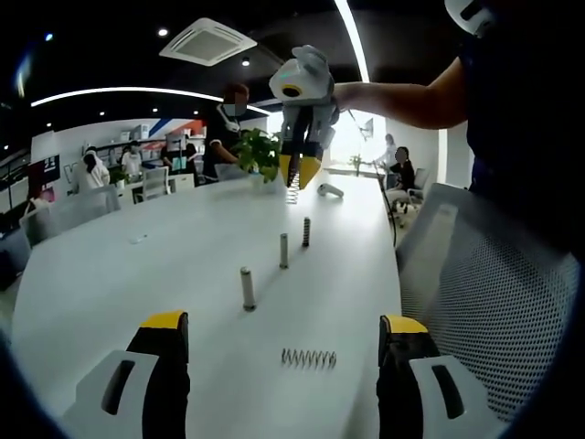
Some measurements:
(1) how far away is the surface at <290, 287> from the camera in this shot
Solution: 27.1 cm
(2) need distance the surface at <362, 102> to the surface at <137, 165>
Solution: 424.3 cm
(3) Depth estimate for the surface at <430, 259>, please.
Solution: 26.0 cm
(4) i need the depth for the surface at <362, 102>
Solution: 28.2 cm
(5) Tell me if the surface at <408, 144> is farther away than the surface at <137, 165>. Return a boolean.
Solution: True
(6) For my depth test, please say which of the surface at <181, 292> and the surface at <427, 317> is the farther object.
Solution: The surface at <181, 292>
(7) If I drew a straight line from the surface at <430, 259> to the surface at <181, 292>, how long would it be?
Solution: 40.3 cm
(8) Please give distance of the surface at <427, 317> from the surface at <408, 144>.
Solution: 506.6 cm
